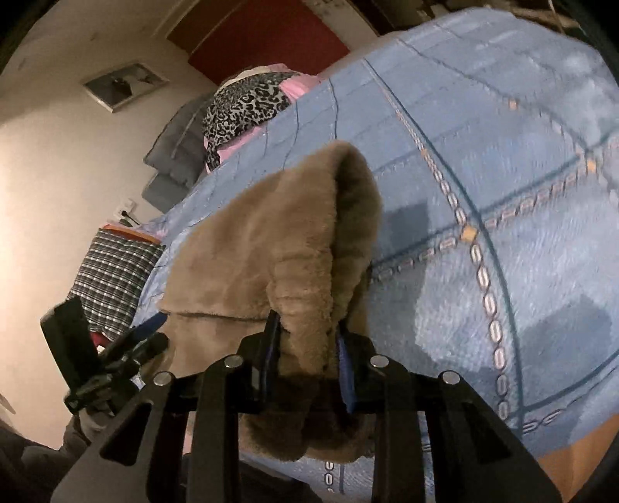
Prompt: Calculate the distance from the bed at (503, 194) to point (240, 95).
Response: 131.3 cm.

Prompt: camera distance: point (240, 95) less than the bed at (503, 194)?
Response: Nope.

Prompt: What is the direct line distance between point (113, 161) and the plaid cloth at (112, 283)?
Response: 115.6 cm.

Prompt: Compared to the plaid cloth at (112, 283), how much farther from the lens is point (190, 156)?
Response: 83.1 cm.

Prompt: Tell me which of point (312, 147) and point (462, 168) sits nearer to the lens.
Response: Point (462, 168).

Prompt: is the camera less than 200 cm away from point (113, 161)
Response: Yep.

